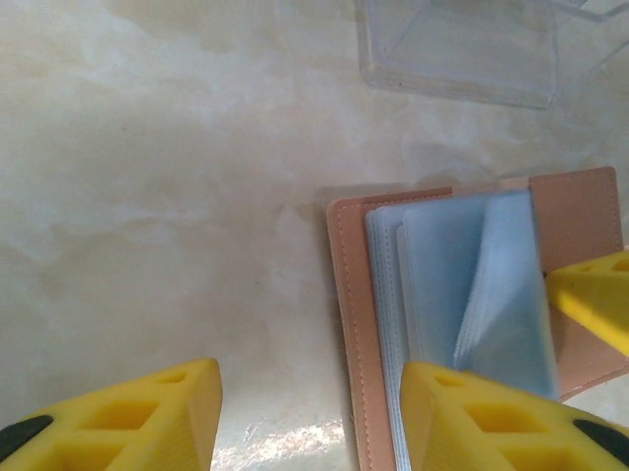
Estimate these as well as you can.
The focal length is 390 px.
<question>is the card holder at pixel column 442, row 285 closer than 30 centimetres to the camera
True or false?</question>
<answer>true</answer>
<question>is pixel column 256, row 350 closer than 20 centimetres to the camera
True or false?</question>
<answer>true</answer>
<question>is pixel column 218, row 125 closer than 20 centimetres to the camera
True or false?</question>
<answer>true</answer>
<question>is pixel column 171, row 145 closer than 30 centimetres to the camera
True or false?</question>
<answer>true</answer>
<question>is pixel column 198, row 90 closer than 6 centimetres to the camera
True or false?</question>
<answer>false</answer>
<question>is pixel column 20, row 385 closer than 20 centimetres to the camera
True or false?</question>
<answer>true</answer>
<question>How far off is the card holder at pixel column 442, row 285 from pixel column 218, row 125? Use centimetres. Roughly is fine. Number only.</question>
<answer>9</answer>
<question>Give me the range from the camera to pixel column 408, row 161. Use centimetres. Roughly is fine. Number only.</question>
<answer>15</answer>
